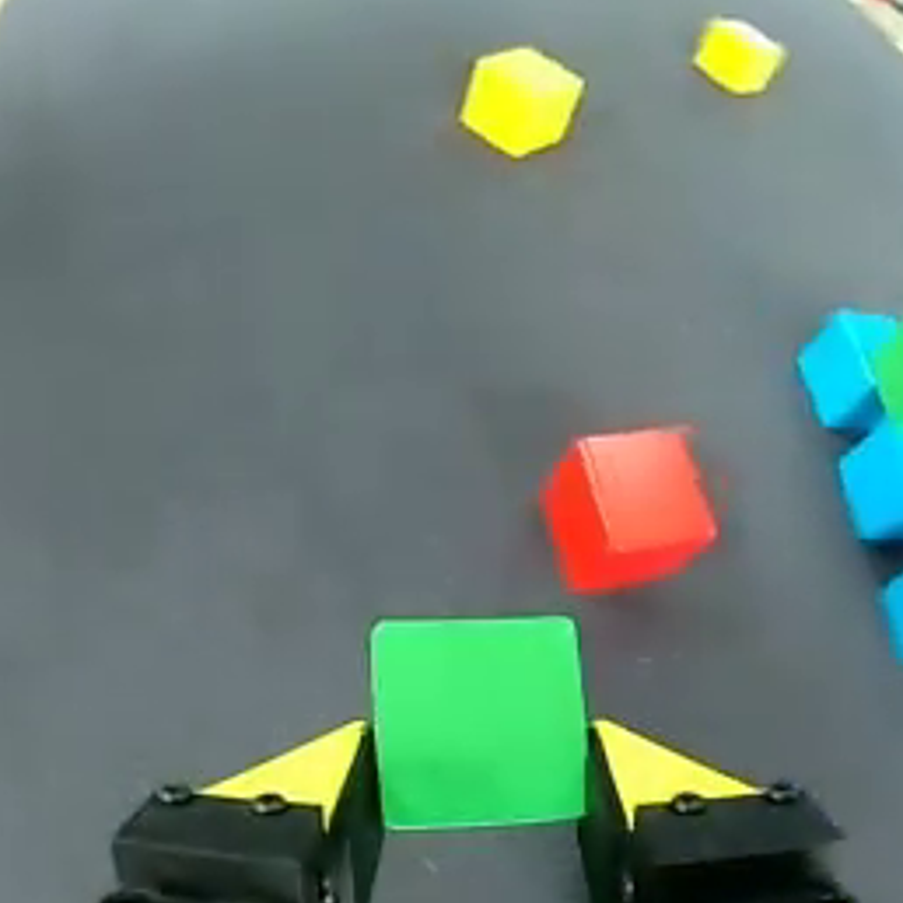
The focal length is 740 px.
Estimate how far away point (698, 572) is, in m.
0.198
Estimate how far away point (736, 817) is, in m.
0.075
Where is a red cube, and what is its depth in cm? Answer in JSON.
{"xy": [628, 505], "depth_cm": 16.7}
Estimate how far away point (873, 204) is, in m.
0.333
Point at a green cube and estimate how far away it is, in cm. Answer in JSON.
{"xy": [477, 698], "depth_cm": 9.3}
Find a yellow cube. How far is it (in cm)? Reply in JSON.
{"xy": [526, 96], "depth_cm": 24.9}
